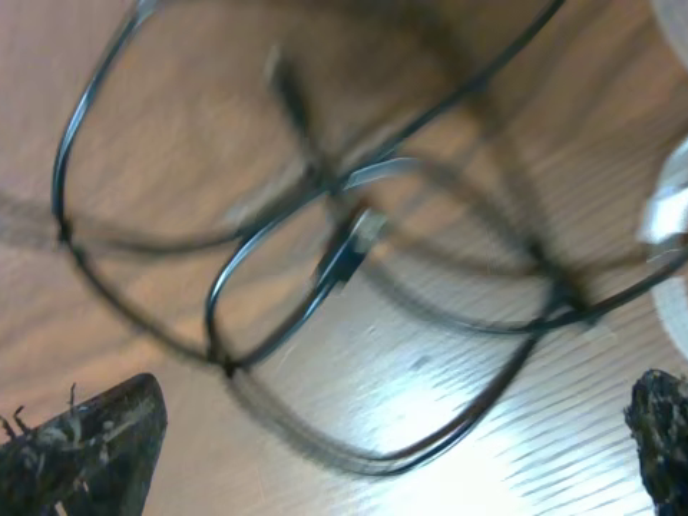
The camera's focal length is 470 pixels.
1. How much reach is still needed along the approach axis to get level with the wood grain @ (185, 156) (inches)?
5.3 in
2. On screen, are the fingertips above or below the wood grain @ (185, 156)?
Below
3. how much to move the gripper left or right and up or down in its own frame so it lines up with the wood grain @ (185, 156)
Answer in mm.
Left by 93 mm and up by 25 mm
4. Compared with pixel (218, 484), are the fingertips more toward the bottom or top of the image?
Top
